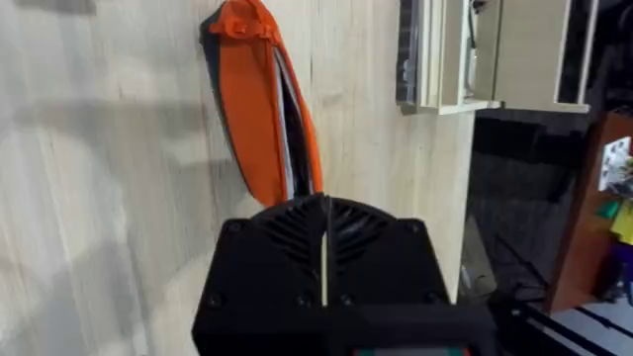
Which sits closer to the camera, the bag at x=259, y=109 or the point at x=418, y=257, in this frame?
The point at x=418, y=257.
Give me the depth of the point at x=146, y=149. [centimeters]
38 cm.
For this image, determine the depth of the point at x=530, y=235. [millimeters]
2600 mm.
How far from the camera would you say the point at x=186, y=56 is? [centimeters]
38 cm.
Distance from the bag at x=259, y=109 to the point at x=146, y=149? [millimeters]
128 mm.
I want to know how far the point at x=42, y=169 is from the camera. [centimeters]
34 cm.
